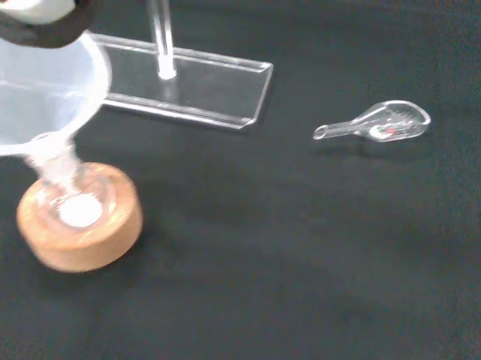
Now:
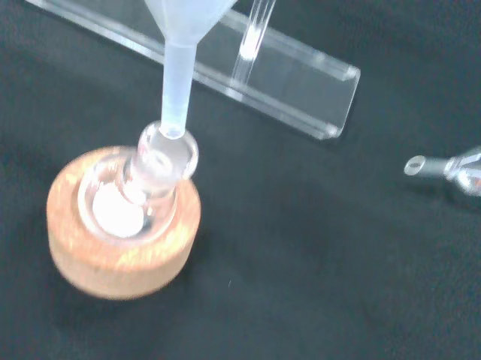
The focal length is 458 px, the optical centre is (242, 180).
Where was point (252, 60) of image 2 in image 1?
[173, 79]
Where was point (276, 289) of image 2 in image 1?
[202, 260]
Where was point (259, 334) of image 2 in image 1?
[189, 297]
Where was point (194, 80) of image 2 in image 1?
[125, 110]
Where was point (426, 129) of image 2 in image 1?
[339, 95]
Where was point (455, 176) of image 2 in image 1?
[364, 130]
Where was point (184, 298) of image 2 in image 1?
[126, 283]
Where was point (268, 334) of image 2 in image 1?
[196, 295]
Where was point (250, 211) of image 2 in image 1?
[178, 204]
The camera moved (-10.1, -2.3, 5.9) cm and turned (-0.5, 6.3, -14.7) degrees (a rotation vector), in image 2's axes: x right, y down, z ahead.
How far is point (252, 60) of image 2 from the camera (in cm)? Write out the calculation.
In image 1: (173, 79)
Lens distortion: small
Corrected for the turn = (173, 79) rotated by (0.5, -6.3, 14.7) degrees = (150, 52)
Shift in x = 150 − 252 = -102 px
Pixels from centre = 150 − 242 = -92 px
Depth = (focal length × move right − pixels from centre × move ahead) ÷ shift = (458 × (-10.1) − (-92) × 5.9) ÷ (-102) = (-4625.8 − (-542.8)) ÷ (-102) = -4083 ÷ (-102) = 40.0 cm
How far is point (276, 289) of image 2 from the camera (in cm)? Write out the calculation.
In image 1: (202, 260)
Lens distortion: small
Corrected for the turn = (202, 260) rotated by (0.5, -6.3, 14.7) degrees = (132, 238)
Shift in x = 132 − 276 = -144 px
Pixels from centre = 132 − 242 = -110 px
Depth = (focal length × move right − pixels from centre × move ahead) ÷ shift = (458 × (-10.1) − (-110) × 5.9) ÷ (-144) = (-4625.8 − (-649)) ÷ (-144) = -3976.8 ÷ (-144) = 27.6 cm
